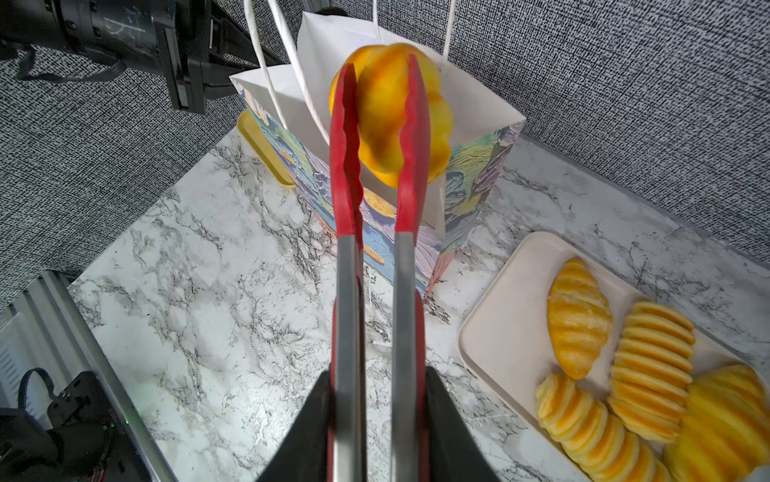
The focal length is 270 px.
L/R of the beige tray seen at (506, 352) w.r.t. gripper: Right.
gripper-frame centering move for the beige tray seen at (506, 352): 175 mm to the right and 208 mm down.
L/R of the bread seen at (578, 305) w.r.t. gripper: Right.
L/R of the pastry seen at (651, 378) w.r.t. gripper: Right.
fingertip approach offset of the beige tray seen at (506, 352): 198 mm.
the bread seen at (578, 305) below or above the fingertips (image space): Above.
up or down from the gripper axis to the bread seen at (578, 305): Down.
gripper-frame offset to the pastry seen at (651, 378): 308 mm to the right, 182 mm down and 143 mm forward.
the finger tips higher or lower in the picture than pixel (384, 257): Lower.
